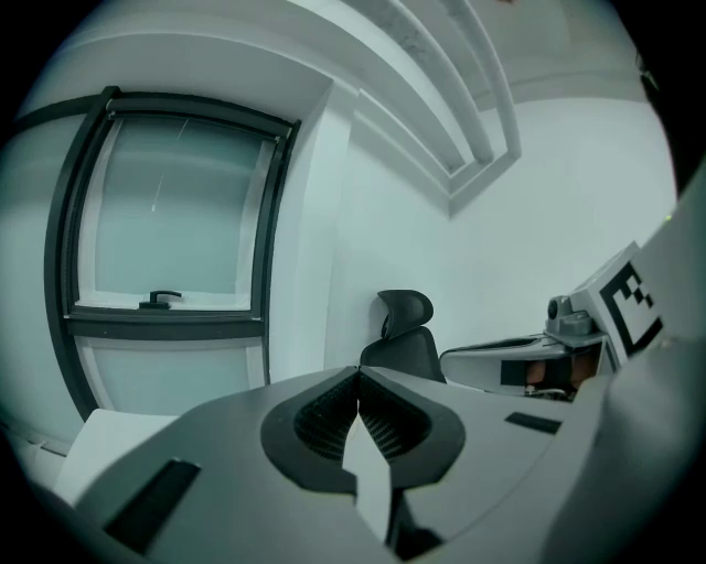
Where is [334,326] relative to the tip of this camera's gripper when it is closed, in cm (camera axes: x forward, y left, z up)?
(42.1, 7.3, -9.1)

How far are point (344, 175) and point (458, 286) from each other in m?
0.95

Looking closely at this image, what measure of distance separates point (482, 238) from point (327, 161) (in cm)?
99.5

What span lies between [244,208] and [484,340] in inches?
55.55

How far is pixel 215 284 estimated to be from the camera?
523 mm

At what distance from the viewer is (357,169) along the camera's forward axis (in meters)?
0.52

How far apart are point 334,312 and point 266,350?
0.36 meters

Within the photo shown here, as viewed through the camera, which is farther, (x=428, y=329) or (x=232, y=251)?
(x=428, y=329)

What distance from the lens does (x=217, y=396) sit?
526mm

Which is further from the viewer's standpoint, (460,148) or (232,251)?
(460,148)

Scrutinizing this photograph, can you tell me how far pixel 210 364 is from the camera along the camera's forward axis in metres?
0.51

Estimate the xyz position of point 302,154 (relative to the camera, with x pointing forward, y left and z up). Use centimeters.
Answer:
(43.8, 16.4, 40.5)

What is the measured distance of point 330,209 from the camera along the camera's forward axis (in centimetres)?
42.9

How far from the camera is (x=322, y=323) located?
452 millimetres

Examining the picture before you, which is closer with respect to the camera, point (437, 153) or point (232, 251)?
point (232, 251)

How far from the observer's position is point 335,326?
1.749 ft

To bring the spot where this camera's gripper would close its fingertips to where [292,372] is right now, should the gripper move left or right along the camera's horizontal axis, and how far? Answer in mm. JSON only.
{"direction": "left", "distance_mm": 177}

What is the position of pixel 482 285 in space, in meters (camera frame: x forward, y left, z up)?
(0.873, -0.780, -0.021)

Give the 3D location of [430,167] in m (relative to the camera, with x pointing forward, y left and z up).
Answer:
(0.836, -0.456, 0.691)

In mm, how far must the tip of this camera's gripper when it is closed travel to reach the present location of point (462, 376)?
92

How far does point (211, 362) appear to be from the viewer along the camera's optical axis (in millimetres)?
515

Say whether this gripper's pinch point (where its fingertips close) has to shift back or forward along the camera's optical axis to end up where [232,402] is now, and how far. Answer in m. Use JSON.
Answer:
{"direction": "back", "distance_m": 0.054}

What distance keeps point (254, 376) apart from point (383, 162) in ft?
3.56

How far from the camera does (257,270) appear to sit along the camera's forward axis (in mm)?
570

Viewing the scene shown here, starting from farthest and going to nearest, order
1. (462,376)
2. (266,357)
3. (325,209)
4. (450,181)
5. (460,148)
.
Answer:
(450,181)
(460,148)
(266,357)
(325,209)
(462,376)

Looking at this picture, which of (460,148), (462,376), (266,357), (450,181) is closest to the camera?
(462,376)

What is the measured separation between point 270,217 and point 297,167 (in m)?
0.21
